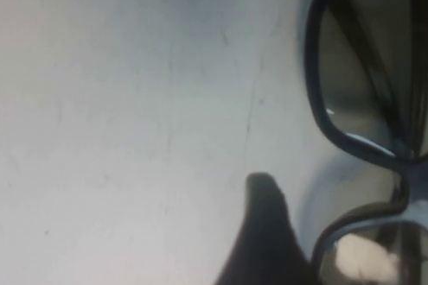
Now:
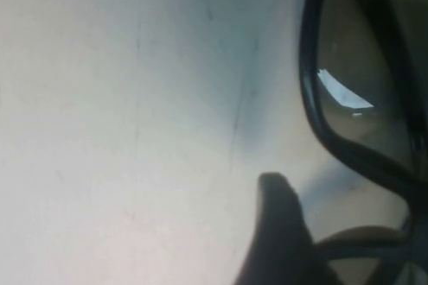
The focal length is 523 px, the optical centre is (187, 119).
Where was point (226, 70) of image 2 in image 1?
[238, 84]
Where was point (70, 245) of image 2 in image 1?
[114, 237]
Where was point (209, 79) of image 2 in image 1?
[226, 93]
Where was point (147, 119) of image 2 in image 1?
[176, 127]
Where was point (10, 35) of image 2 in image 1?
[68, 64]
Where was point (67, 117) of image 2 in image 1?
[112, 128]
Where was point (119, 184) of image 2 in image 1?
[155, 182]
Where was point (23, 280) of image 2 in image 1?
[75, 270]
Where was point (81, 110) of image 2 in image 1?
[124, 121]
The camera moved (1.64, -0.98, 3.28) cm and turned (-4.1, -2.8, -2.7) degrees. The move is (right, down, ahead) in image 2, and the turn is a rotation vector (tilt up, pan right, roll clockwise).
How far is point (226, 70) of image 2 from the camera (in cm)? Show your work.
Same point in image 1: (238, 84)
Lens distortion: small
Without the rotation = (238, 84) rotated by (4.1, 2.8, 2.7) degrees = (267, 49)
Disparity in x = 267 − 226 = 41 px
Pixels from centre = 267 − 187 = 80 px
Depth = (focal length × move right − pixels from centre × move ahead) / disparity = (523 × 1.64 − 80 × 3.28) / 41 = (857.72 − 262.4) / 41 = 595.32 / 41 = 14.5 cm
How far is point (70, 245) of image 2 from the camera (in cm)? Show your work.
Same point in image 1: (114, 237)
Lens distortion: small
Without the rotation = (114, 237) rotated by (4.1, 2.8, 2.7) degrees = (136, 195)
Disparity in x = 136 − 70 = 66 px
Pixels from centre = 136 − 187 = -51 px
Depth = (focal length × move right − pixels from centre × move ahead) / disparity = (523 × 1.64 − (-51) × 3.28) / 66 = (857.72 − (-167.28)) / 66 = 1025 / 66 = 15.5 cm
